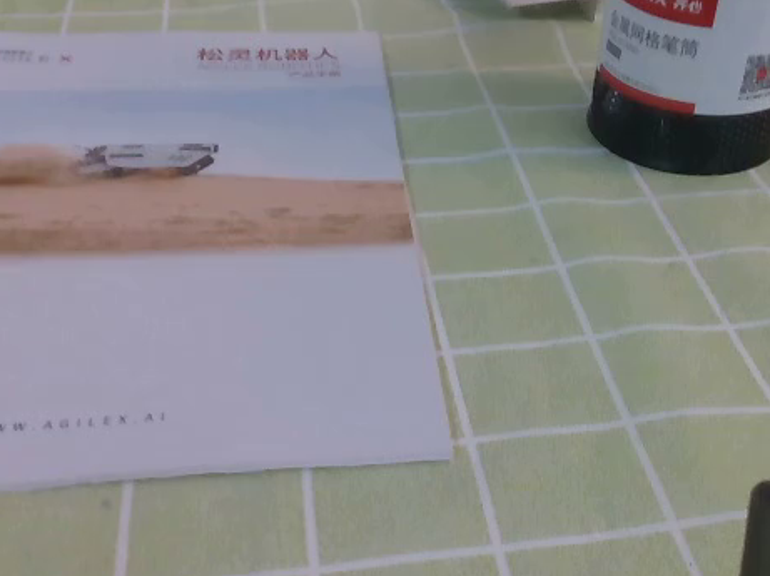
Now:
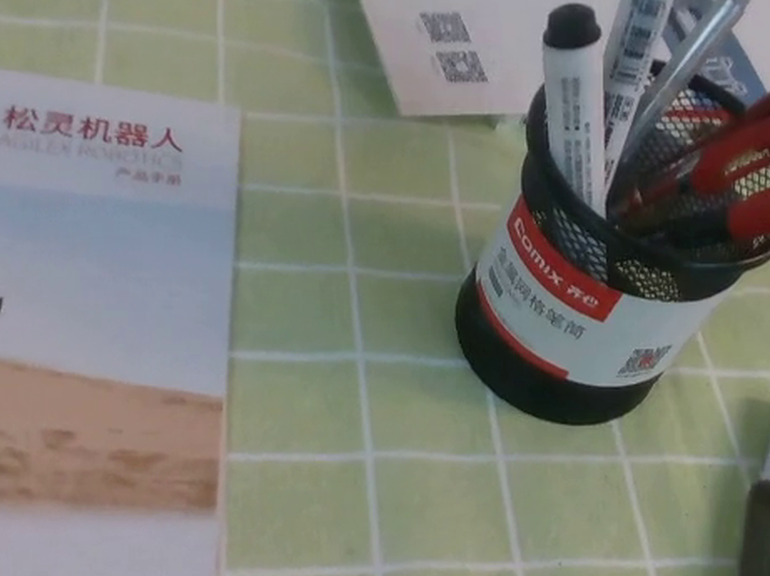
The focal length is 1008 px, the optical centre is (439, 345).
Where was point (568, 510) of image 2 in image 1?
[723, 221]
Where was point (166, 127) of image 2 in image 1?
[322, 47]
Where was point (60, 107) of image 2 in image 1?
[239, 46]
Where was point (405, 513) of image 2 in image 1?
[575, 234]
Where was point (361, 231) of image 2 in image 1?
[494, 86]
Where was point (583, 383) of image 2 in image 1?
[711, 114]
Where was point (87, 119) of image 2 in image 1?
[260, 50]
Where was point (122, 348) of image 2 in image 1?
[316, 163]
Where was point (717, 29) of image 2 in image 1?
out of view
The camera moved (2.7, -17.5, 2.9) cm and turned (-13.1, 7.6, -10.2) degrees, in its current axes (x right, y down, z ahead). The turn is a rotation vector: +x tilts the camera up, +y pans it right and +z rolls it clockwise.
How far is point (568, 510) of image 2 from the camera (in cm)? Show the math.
Same point in image 1: (723, 221)
Lens distortion: small
Without the rotation = (723, 221) rotated by (13.1, -7.6, 10.2) degrees = (632, 27)
Shift in y = 27 - 510 = -483 px
Pixels from centre = 27 - 345 = -318 px
Depth = (focal length × move down - pixels from centre × move ahead) / shift = (1008 × (-17.5) - (-318) × 2.9) / (-483) = (-17640 - (-922.2)) / (-483) = -16717.8 / (-483) = 34.6 cm
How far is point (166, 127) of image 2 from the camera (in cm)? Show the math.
Same point in image 1: (322, 47)
Lens distortion: small
Without the rotation = (322, 47) rotated by (13.1, -7.6, 10.2) degrees = (248, -268)
Shift in y = -268 - 127 = -395 px
Pixels from centre = -268 - 345 = -613 px
Depth = (focal length × move down - pixels from centre × move ahead) / shift = (1008 × (-17.5) - (-613) × 2.9) / (-395) = (-17640 - (-1777.7)) / (-395) = -15862.3 / (-395) = 40.2 cm
